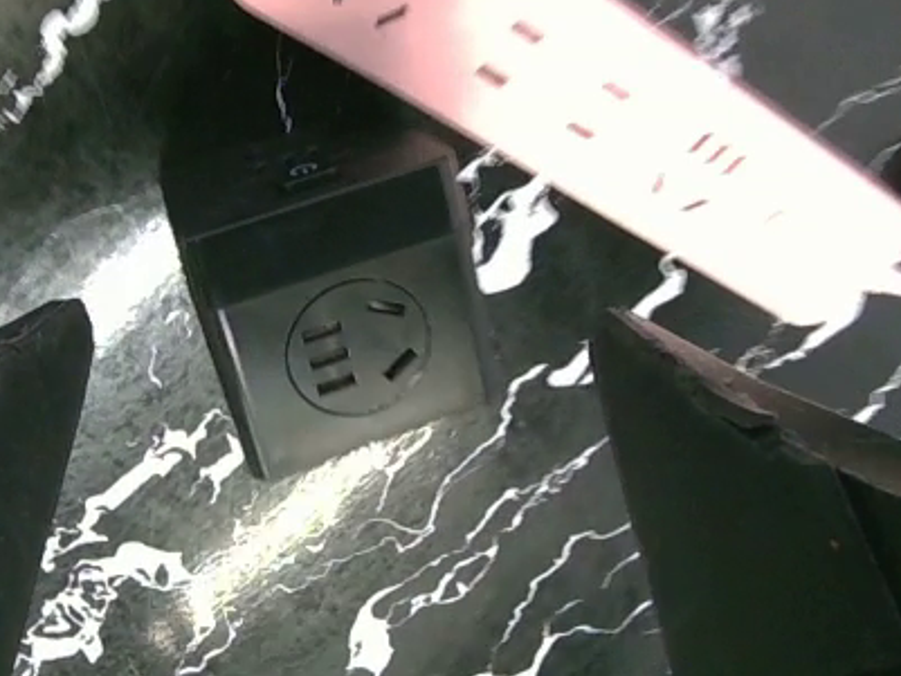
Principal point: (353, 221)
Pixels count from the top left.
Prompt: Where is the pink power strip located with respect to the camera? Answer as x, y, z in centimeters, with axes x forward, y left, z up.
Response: 20.7, -5.3, 3.0

